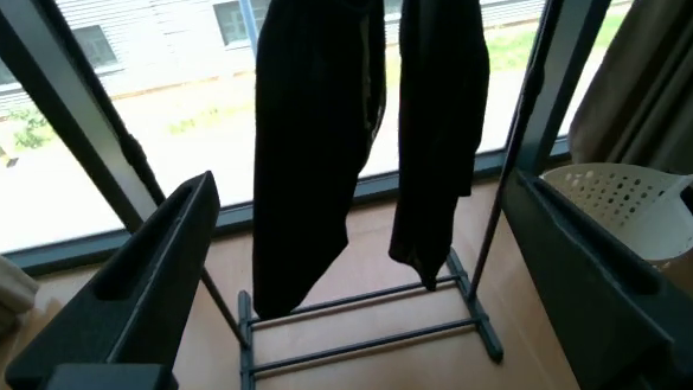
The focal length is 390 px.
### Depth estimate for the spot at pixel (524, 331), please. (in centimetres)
120.3 cm, roughly.

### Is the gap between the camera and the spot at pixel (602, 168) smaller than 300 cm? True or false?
true

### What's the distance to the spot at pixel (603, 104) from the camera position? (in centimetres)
Somewhere near 124.8 cm.

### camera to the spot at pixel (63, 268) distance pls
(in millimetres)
The camera is 1467 mm from the spot at pixel (63, 268).

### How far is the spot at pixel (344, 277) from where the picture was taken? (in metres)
Roughly 1.382 m.

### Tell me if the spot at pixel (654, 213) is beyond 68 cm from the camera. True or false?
true

